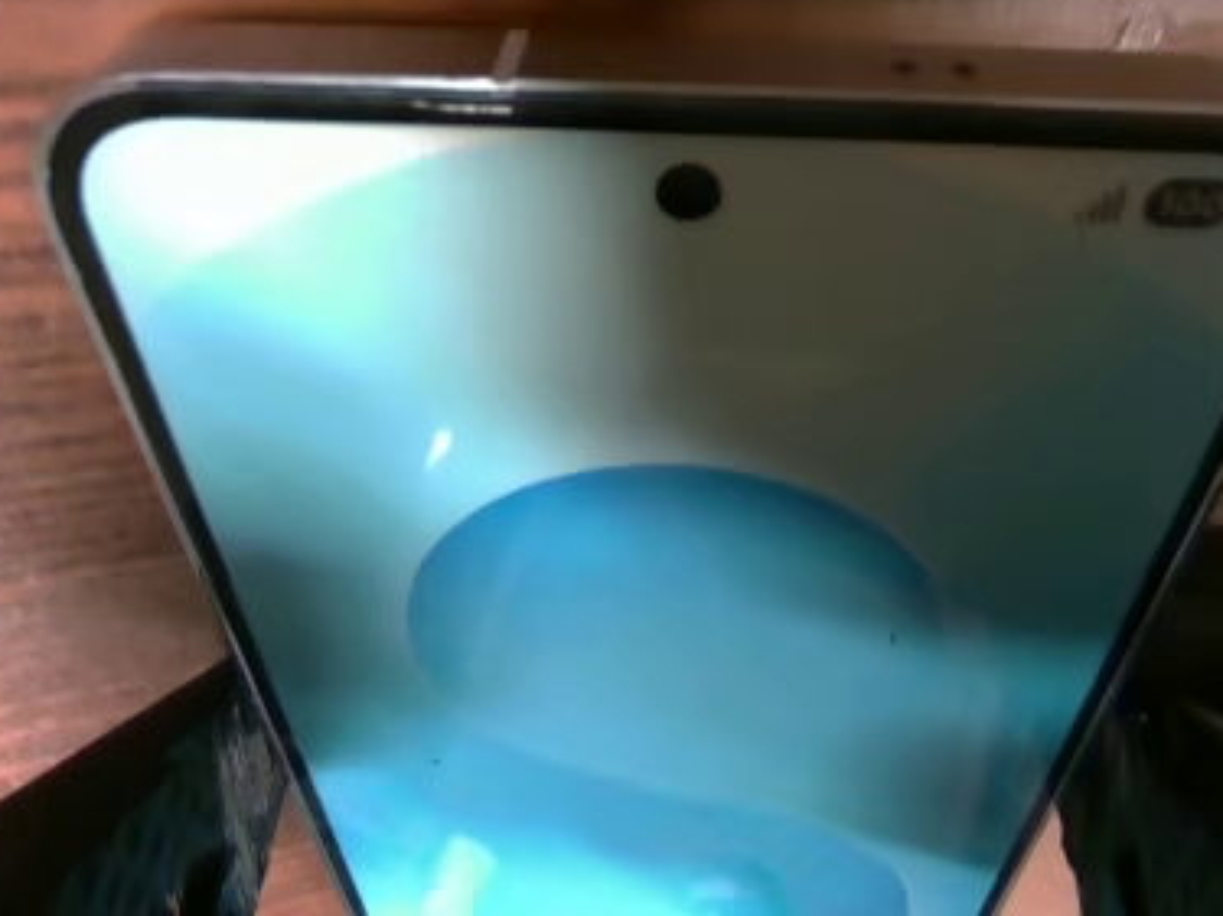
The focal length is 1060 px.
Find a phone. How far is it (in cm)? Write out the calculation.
Position in the image: (699, 366)
Endpoints: (159, 467), (1219, 486)
Span in the image = sqrt((1219 - 159)**2 + (486 - 467)**2) = 1060 px
True span ~ 6.9 cm
Depth = focal length * true span / span in the image = 1060 * 6.9 / 1060 = 6.9 cm
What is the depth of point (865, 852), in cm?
9.9
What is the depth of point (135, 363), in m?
0.064
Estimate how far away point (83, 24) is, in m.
0.059
